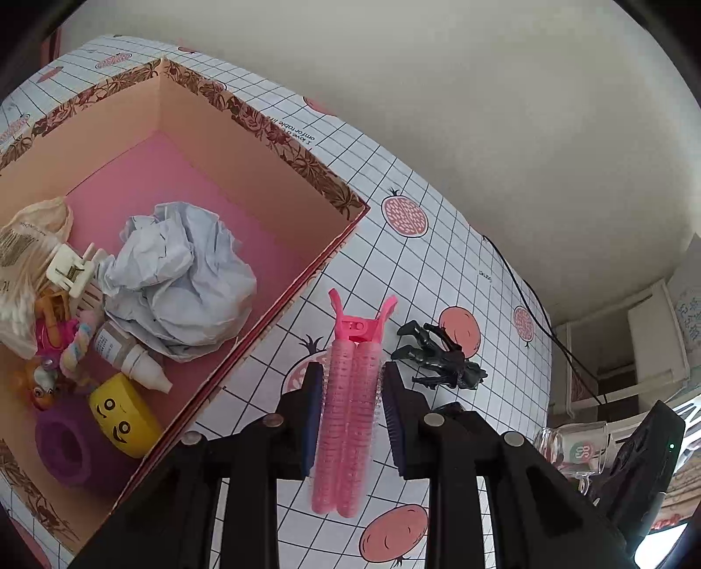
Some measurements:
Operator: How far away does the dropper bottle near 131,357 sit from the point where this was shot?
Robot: 10.5 cm
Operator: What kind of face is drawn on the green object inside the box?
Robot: The object is yellow, with a smiling face.
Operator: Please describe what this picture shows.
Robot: A black two-fingered gripper is positioned around a pink plastic item above a grid-patterned table covering with fruit designs, beside an open box of assorted small objects and a small black figure.
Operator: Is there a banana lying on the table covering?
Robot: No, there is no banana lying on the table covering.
